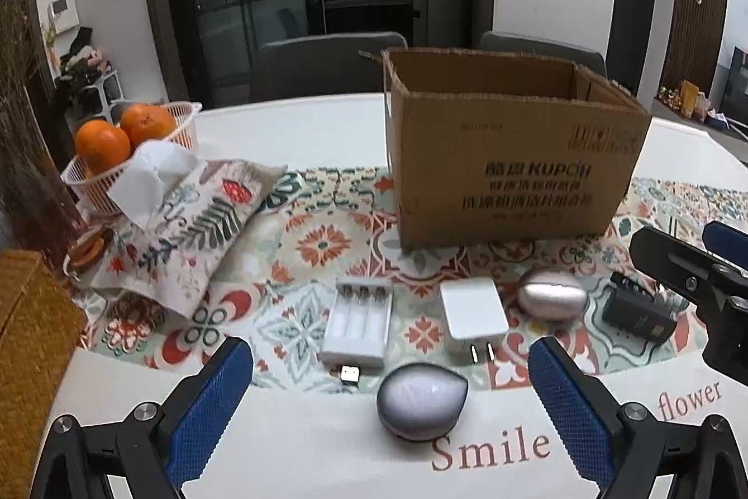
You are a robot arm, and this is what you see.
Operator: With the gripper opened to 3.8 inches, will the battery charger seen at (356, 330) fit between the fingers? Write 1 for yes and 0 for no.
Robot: 1
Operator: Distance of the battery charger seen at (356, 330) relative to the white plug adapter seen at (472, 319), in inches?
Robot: About 3.4 inches
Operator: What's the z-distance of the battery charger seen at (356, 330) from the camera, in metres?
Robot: About 0.250 metres
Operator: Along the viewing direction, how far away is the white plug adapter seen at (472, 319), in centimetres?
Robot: About 23.6 centimetres
